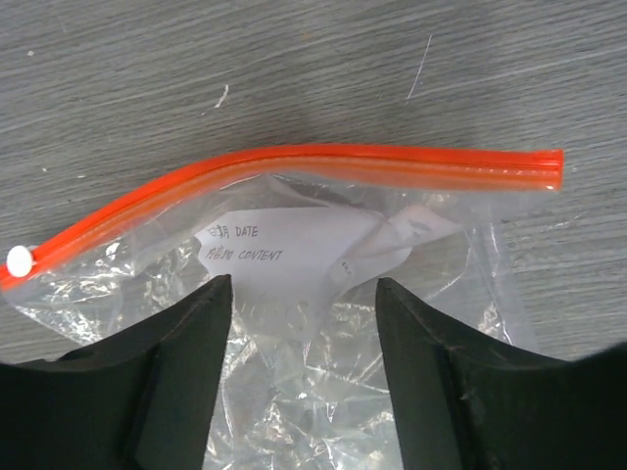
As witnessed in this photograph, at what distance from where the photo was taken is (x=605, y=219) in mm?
175

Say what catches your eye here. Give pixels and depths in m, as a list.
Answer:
- zipper (343, 162): 0.126 m
- white label (284, 250): 0.165 m

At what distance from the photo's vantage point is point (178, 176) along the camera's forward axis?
0.474 ft

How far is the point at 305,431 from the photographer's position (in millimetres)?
216

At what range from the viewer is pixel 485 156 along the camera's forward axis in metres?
0.127

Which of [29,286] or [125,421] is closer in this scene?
[125,421]

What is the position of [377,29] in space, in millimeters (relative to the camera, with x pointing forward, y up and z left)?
(170, 93, -31)

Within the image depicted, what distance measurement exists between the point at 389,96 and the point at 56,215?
187 mm

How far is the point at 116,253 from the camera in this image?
0.200 m

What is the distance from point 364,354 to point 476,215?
0.090m

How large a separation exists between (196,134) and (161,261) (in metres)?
0.068

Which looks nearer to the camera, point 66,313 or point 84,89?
point 84,89

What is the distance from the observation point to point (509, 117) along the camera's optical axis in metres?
0.171

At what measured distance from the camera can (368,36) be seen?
17.1 cm

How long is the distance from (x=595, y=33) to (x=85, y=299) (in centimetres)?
27.8

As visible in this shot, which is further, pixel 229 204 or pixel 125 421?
pixel 229 204

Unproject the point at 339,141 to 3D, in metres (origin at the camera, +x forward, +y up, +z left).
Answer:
(0.183, 0.047, -0.015)

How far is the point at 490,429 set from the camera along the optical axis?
0.061m
